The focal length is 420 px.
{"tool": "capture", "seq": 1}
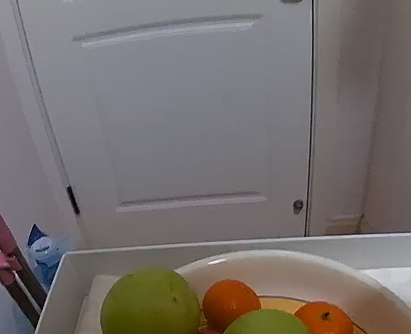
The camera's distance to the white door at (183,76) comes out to 1104 millimeters.
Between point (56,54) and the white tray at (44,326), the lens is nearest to the white tray at (44,326).
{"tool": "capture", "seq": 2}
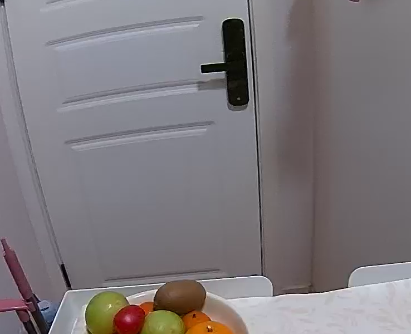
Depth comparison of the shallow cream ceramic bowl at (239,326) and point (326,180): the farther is point (326,180).
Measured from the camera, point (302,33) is 1225 millimeters away.
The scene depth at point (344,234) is 1085 millimeters.
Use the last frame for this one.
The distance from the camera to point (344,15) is 925 millimeters.
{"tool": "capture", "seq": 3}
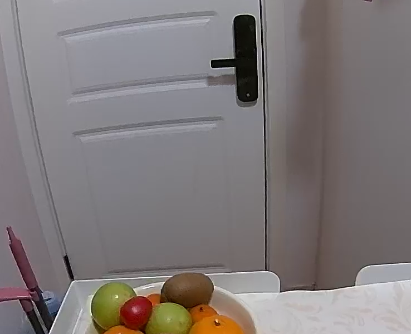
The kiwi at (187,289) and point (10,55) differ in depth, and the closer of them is the kiwi at (187,289).
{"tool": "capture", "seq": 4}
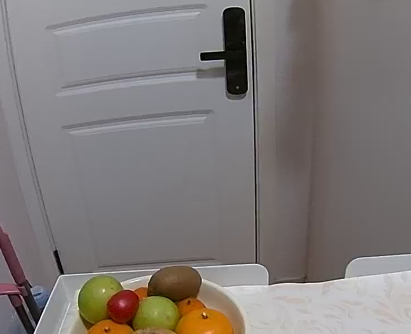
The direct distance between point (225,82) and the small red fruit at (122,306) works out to 984 millimeters.
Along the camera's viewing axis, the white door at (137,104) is 1300 millimeters out.
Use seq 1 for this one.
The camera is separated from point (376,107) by 1122 millimeters.
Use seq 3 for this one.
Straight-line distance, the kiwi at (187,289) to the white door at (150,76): 944 millimeters.
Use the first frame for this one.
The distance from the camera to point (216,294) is 235 millimeters.
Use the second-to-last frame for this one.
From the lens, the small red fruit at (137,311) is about 401 millimeters away.
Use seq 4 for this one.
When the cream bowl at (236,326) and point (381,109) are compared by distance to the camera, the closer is the cream bowl at (236,326).
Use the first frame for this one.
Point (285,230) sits 1375 millimeters from the camera.
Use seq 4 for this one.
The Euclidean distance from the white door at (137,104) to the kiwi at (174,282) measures 936 millimeters.
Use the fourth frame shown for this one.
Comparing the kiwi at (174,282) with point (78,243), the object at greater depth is point (78,243).
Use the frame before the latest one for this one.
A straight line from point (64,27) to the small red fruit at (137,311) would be 1081 millimeters long.
